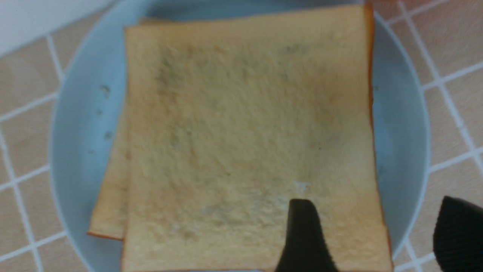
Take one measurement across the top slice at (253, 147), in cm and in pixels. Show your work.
Real size: about 12.3 cm
Endpoints: (110, 159), (373, 138)
Apparent size = sqrt((373 - 110)^2 + (159 - 138)^2) = 264 px
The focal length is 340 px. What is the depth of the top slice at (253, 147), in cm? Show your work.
Distance from the camera = focal length * real size / apparent size = 340 * 12.3 / 264 = 15.8 cm
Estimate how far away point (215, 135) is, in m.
0.155
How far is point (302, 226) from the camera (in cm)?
9.7
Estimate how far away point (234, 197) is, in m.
0.151
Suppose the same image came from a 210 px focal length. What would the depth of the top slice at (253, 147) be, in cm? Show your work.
Distance from the camera = focal length * real size / apparent size = 210 * 12.3 / 264 = 9.8 cm
